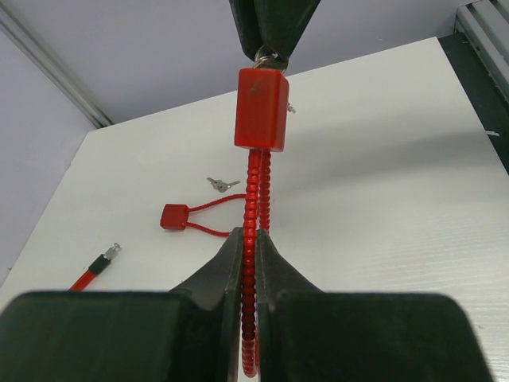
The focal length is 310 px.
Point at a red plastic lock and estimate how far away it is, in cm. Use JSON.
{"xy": [264, 87], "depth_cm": 11.8}
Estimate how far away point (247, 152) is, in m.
0.465
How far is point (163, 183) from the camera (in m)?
0.492
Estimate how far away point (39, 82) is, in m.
0.598
